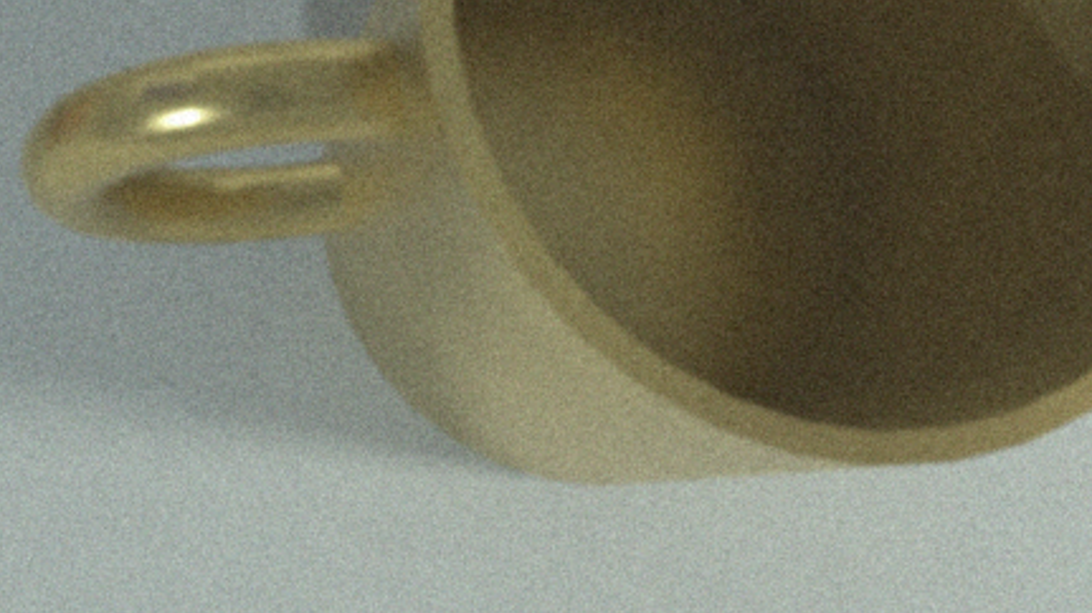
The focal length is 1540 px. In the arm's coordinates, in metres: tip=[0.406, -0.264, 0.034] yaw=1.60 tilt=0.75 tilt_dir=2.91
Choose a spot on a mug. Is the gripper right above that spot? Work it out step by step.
Mug: pixel (751, 69)
Going straight down, the gripper lands at: (406, 513)
Error right in the picture ≈ 0.051 m
Error up in the picture ≈ 0.069 m
Picture right, in the arm's axes = (cos(yaw), sin(yaw)) = (cos(1.60), sin(1.60)) = (-0.029, 1.000)
Picture up, in the arm's axes = (-sin(yaw), cos(yaw)) = (-1.000, -0.029)
Move = error right × picture right + error up × picture up = 0.051 × (-0.029, 1.000) + 0.069 × (-1.000, -0.029) = (-0.070, 0.049) m
Target = tip + move = (0.406, -0.264) + (-0.070, 0.049) = (0.336, -0.215) m
Distance to move = √((-0.070)² + 0.049²) = 0.085 m
Lined up (within 0.02 m)? 0.085 ≥ 0.02, so no
